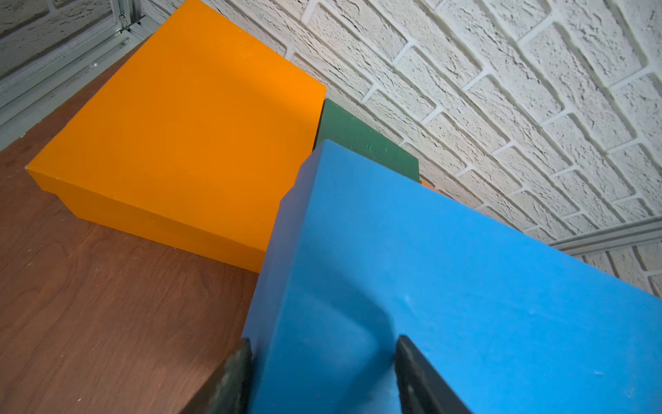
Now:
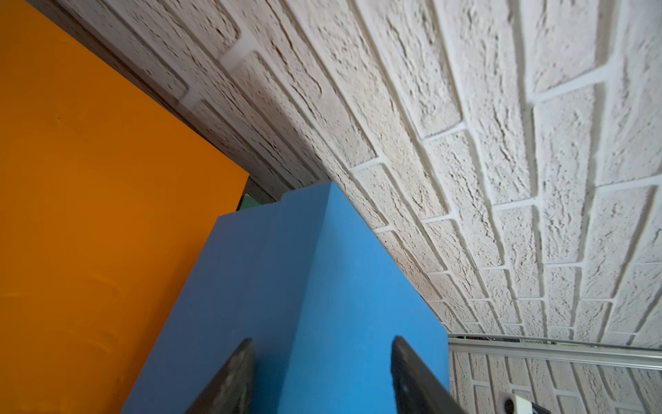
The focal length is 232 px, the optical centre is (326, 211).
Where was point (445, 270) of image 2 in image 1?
[507, 142]
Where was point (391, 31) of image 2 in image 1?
out of view
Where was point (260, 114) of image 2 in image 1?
[327, 46]
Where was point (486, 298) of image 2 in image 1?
[569, 165]
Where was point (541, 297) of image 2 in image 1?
[634, 137]
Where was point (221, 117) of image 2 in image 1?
[305, 61]
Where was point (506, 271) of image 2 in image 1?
[571, 116]
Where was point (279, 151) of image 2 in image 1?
[342, 71]
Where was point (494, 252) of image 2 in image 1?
[545, 95]
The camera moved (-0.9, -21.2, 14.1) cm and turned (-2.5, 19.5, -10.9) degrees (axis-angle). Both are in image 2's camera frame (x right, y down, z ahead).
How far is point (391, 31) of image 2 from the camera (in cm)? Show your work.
Same point in image 1: out of view, so can't triangulate
Estimated depth ~ 18.3 cm
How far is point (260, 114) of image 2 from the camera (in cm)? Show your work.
Same point in image 1: (327, 46)
Lens distortion: small, but non-square pixels can throw off triangulation
Estimated depth ~ 26.7 cm
